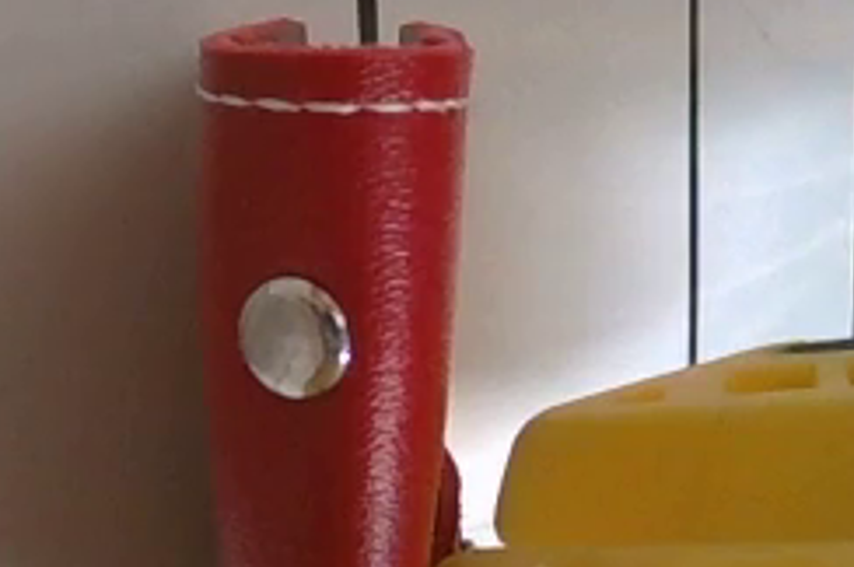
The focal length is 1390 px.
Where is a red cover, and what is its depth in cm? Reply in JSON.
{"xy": [334, 141], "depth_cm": 7.5}
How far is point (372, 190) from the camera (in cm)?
7.6
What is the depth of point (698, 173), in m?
0.253
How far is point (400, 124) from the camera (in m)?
0.076
